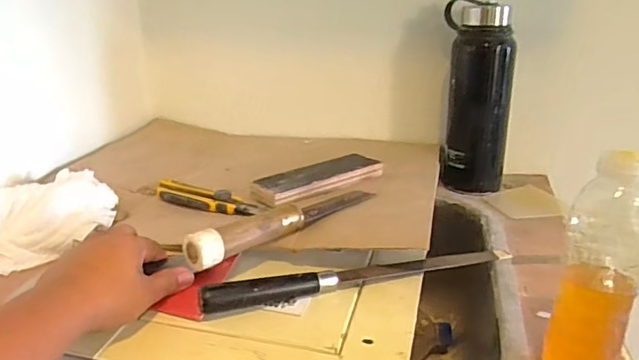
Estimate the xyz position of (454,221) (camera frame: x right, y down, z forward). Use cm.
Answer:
(18.6, 5.7, 72.5)

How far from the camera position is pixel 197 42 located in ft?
3.241

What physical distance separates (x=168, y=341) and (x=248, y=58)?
69.3cm

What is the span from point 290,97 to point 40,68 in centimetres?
45.2

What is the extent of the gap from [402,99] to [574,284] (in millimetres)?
511

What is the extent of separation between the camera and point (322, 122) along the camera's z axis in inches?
41.24

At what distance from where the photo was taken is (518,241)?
0.631 metres

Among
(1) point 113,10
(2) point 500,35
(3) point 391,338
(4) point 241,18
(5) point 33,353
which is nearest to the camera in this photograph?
(5) point 33,353

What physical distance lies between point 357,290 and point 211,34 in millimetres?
670

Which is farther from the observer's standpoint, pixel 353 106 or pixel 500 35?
pixel 353 106

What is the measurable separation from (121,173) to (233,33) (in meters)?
0.399

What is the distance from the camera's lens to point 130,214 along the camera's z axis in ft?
2.120

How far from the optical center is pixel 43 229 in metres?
0.589

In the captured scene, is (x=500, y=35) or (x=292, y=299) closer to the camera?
(x=292, y=299)

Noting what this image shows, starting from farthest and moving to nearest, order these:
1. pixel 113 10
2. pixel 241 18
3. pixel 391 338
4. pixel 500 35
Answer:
pixel 241 18, pixel 113 10, pixel 500 35, pixel 391 338

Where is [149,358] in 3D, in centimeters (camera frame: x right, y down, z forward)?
(-13.8, 14.5, 42.7)

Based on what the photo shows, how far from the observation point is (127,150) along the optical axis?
0.827 meters

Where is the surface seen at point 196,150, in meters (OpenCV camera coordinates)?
(-0.204, -0.048, 0.870)

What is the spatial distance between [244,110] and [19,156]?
40.7 cm

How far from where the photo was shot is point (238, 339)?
44.6 cm

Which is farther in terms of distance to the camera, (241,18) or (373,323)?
(241,18)

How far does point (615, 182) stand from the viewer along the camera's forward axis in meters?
0.350

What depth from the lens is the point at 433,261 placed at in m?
0.541
